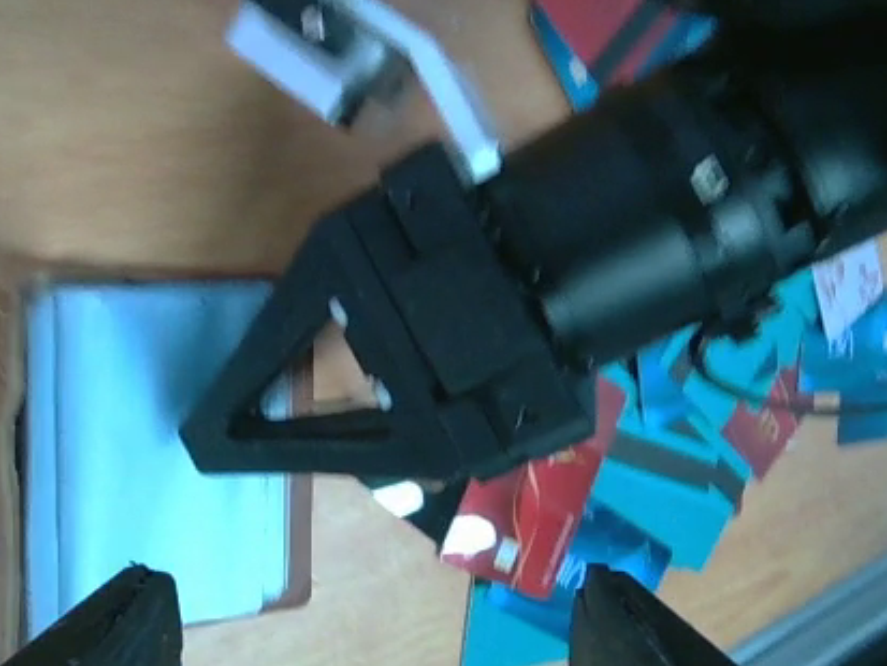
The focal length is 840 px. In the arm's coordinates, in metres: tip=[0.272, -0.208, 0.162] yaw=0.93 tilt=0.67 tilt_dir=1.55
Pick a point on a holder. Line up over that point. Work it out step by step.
Holder: pixel (151, 475)
Going straight down, the gripper lands at: (80, 405)
Gap right in the image: about 0.018 m
Gap up in the image: about -0.020 m
Image right, in the arm's axes = (cos(yaw), sin(yaw)) = (cos(0.93), sin(0.93)) = (0.598, 0.802)
Image up, in the arm's axes = (-sin(yaw), cos(yaw)) = (-0.802, 0.598)
Move = gap right * image right + gap up * image up = 0.018 * (0.598, 0.802) + (-0.020) * (-0.802, 0.598) = (0.027, 0.002) m
Goal = tip + move = (0.272, -0.208) + (0.027, 0.002) = (0.299, -0.206) m
Distance to move = sqrt(0.027^2 + 0.002^2) = 0.027 m
Lined up already (within 0.02 m)? 0.027 >= 0.02, so no
